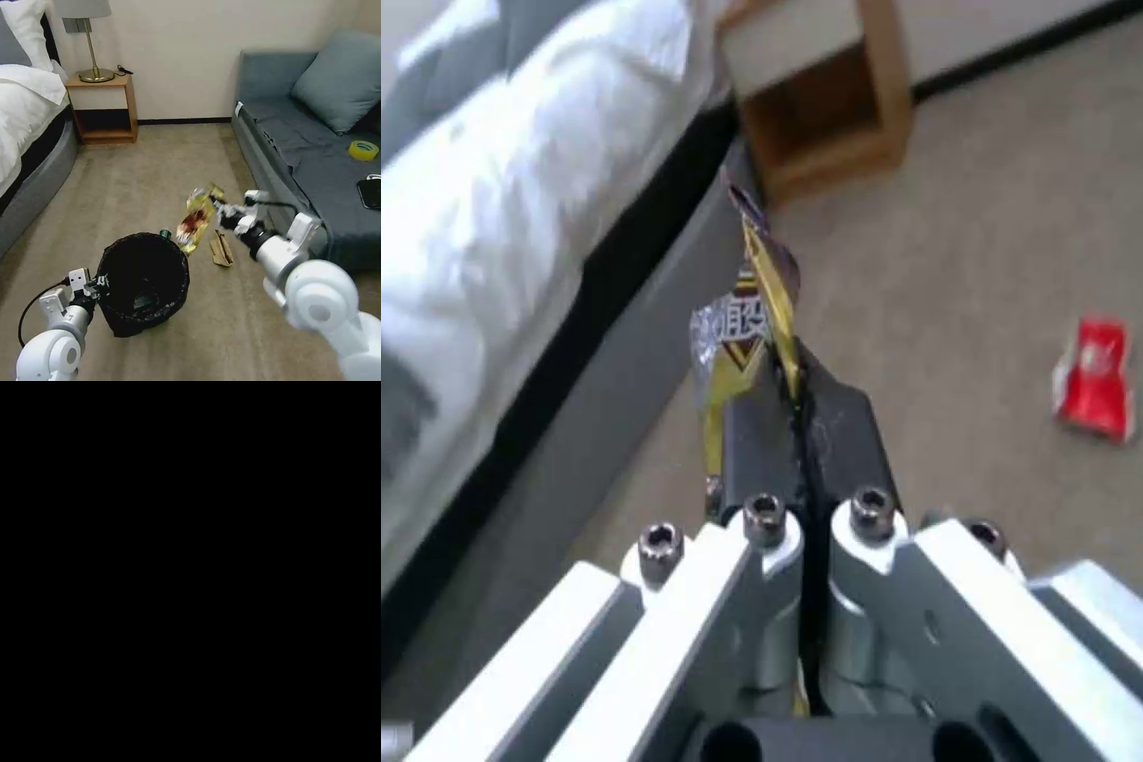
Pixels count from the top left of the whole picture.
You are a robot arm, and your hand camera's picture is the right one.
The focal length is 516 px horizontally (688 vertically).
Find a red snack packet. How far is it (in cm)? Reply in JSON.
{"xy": [1097, 374], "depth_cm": 68.3}
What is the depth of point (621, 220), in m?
1.140
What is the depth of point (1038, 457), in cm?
69.0
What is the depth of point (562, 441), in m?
1.012
